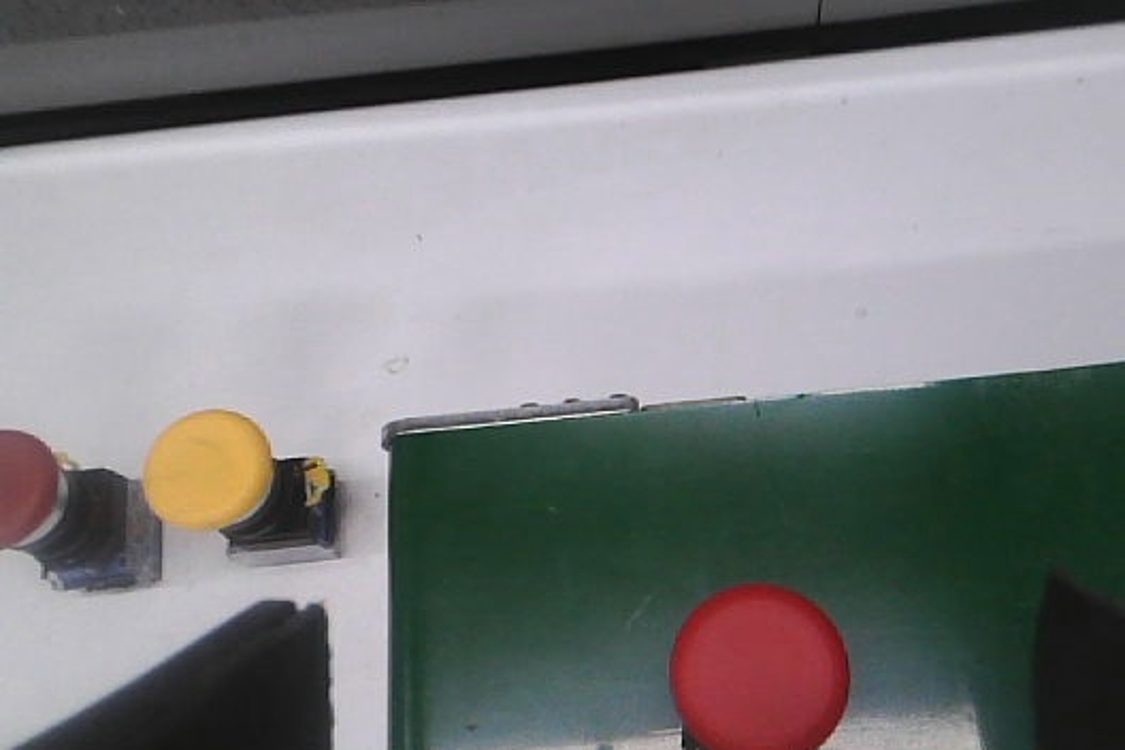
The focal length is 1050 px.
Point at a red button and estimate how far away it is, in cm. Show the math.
Pixel: (759, 659)
Opposite edges: (672, 676), (849, 676)
Apparent size = 849 - 672 = 177 px
Physical size ~ 3.8 cm
Depth = focal length * physical size / apparent size = 1050 * 3.8 / 177 = 22.5 cm
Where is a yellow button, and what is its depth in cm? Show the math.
Pixel: (209, 467)
Opposite edges: (196, 414), (220, 527)
Apparent size = sqrt((220 - 196)**2 + (527 - 414)**2) = 116 px
Physical size ~ 3.5 cm
Depth = focal length * physical size / apparent size = 1050 * 3.5 / 116 = 31.7 cm
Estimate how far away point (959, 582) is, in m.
0.298
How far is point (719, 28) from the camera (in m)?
0.430
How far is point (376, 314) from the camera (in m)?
0.410
